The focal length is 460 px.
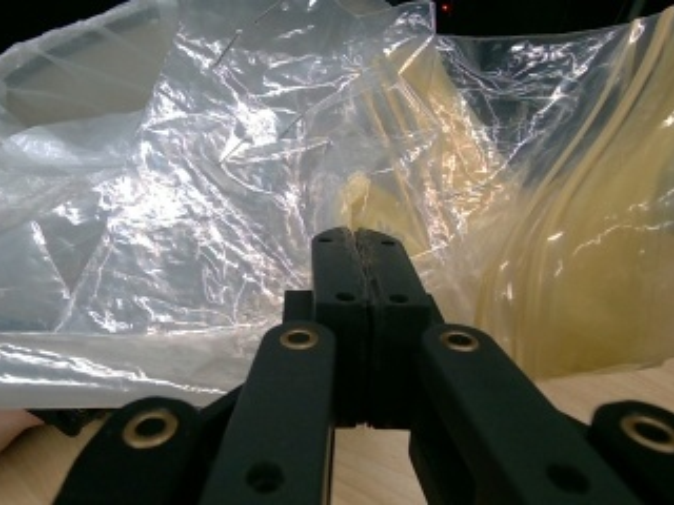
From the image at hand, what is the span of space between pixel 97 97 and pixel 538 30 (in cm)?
158.9

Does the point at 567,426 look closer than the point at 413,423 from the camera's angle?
Yes

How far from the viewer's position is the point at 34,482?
0.316m

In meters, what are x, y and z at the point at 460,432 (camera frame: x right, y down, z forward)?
(0.016, 0.023, 0.060)

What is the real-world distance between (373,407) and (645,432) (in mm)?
40

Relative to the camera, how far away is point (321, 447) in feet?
0.169

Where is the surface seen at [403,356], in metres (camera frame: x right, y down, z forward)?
(0.011, 0.018, 0.080)

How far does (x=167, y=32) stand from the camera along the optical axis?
30.0 centimetres

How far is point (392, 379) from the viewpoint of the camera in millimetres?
81

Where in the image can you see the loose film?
(217, 179)

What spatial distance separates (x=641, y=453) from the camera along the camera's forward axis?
0.054 metres

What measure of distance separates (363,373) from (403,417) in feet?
0.035

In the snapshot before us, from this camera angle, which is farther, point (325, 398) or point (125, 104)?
point (125, 104)

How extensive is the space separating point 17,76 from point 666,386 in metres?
0.477

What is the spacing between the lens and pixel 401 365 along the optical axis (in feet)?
0.263

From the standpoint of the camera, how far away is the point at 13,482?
12.46 inches

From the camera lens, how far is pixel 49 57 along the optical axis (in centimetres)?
25.2

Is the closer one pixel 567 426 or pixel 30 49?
pixel 567 426
